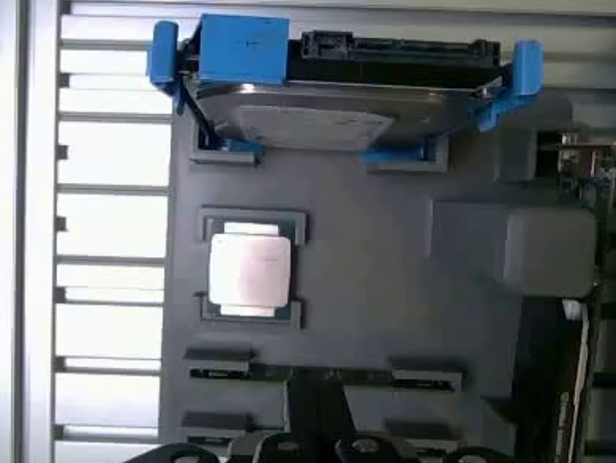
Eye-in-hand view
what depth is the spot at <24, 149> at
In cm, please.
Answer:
34.2
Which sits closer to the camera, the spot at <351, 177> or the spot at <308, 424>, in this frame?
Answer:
spot at <308, 424>
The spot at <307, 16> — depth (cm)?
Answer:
34.3
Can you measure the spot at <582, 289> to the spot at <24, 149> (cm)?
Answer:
29.1
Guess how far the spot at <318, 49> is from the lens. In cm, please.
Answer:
19.0
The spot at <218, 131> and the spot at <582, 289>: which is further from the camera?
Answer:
spot at <218, 131>
